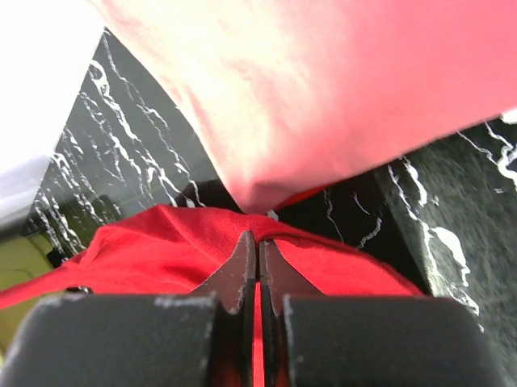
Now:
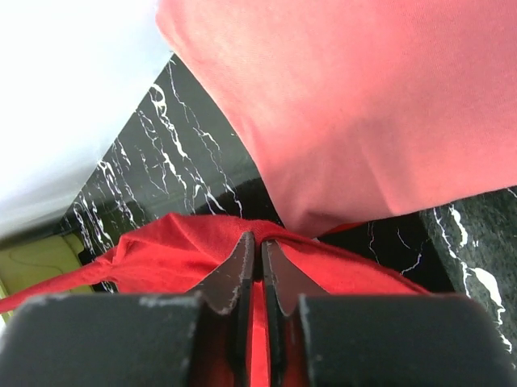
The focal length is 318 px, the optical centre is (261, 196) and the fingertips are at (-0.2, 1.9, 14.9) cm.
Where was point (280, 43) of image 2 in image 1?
out of view
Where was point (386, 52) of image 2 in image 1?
out of view
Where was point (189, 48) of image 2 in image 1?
[108, 7]
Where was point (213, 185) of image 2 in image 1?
[166, 167]
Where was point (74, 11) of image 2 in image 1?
out of view
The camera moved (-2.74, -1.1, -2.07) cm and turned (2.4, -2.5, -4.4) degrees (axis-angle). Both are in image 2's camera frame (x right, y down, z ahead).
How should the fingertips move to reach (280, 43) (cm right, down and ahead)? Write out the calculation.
In image 1: out of view, so can't triangulate
Estimated depth ~ 19.7 cm
Right of the camera = (x - centre x) * depth / focal length = (280 - 261) * 19.7 / 318 = 1.2 cm
Down from the camera = (y - centre y) * depth / focal length = (43 - 196) * 19.7 / 318 = -9.5 cm
From the fingertips = (right, down, depth) - fingertips = (1.2, -9.5, 19.7) - (-0.2, 1.9, 14.9) = (1.4, -11.4, 4.8) cm
Between the fingers? no
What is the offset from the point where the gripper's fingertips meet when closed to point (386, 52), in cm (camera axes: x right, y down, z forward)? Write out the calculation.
In image 1: out of view, so can't triangulate
Estimated depth ~ 16.1 cm
Right of the camera ~ 6.4 cm
Down from the camera ~ -7.5 cm
From the fingertips = (right, down, depth) - fingertips = (6.4, -7.5, 16.1) - (-0.2, 1.9, 14.9) = (6.6, -9.4, 1.2) cm
Between the fingers? no
